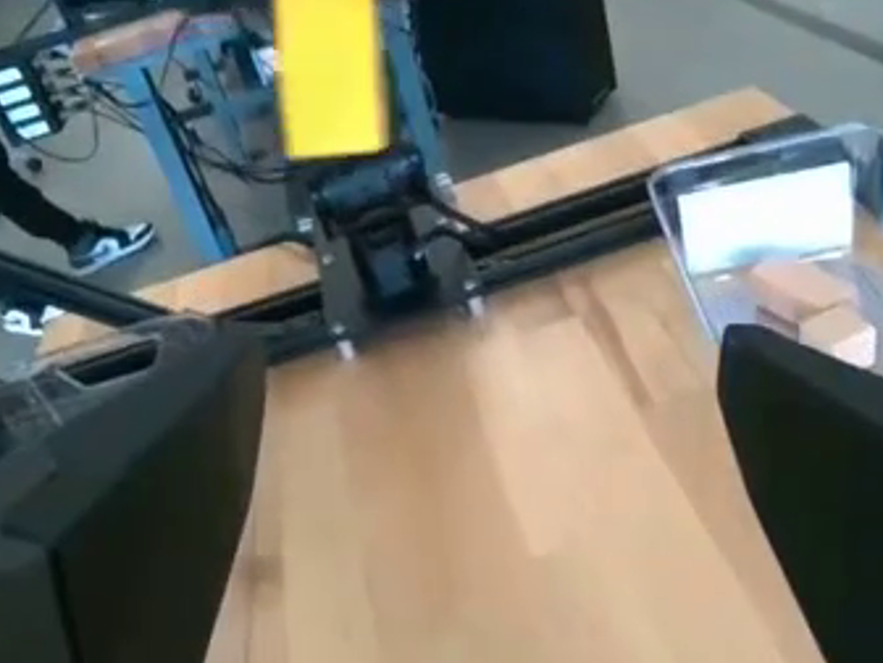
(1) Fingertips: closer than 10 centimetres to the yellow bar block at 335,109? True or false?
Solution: False
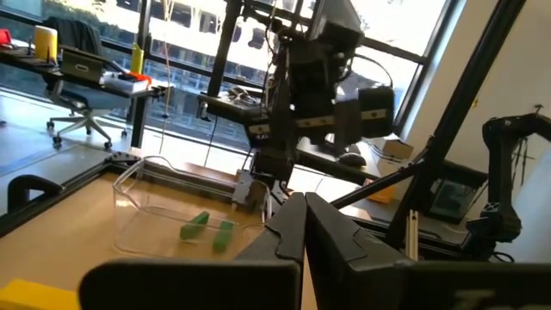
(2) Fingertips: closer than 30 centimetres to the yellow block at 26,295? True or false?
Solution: False
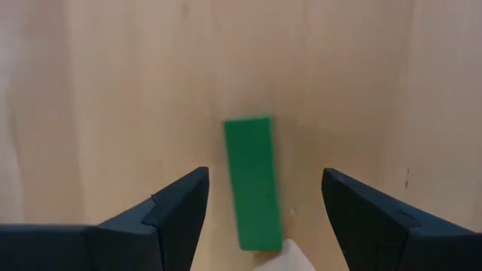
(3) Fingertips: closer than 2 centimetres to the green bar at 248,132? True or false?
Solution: False
